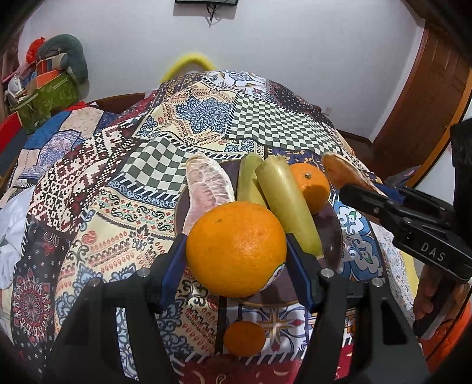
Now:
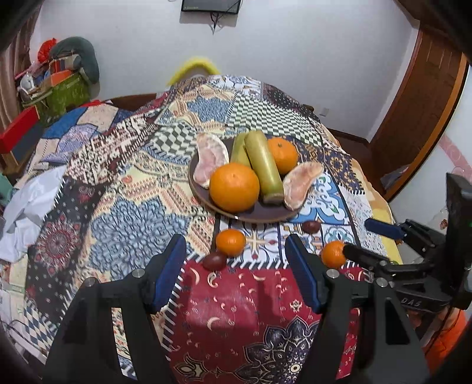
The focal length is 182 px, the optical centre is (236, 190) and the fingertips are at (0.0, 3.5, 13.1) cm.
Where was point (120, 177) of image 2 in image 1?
[81, 235]
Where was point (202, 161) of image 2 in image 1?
[195, 205]
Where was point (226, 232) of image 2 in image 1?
[235, 326]
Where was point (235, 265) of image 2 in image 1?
[250, 362]
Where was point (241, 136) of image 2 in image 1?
[251, 161]
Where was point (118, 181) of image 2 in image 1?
[78, 241]
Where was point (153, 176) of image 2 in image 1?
[125, 229]
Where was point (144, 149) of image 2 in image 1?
[111, 185]
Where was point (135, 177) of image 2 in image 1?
[101, 234]
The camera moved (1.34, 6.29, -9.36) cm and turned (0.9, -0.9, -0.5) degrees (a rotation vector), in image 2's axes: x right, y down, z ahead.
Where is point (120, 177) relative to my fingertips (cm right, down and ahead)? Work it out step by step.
Match in image 1: (81, 235)
Lens distortion: too large to triangulate
Estimated depth ≈ 22.1 cm
Right of the camera ≈ -16.5 cm
Down from the camera ≈ -1.8 cm
From the fingertips = (right, down, depth) - fingertips = (-16.5, -1.8, 22.1) - (0.0, 3.5, 13.1) = (-16.5, -5.3, 9.0) cm
Would the fingertips close on that exact spot? no
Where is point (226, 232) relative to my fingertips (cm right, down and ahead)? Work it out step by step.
Match in image 1: (235, 326)
Lens distortion: too large to triangulate
Estimated depth ≈ 19.9 cm
Right of the camera = (x - centre x) · depth / focal length = (226 - 236) · 19.9 / 182 = -1.1 cm
Down from the camera = (y - centre y) · depth / focal length = (232 - 190) · 19.9 / 182 = 4.6 cm
From the fingertips = (right, down, depth) - fingertips = (-1.1, 4.6, 19.9) - (0.0, 3.5, 13.1) = (-1.1, 1.1, 6.8) cm
Would the fingertips close on that exact spot? no
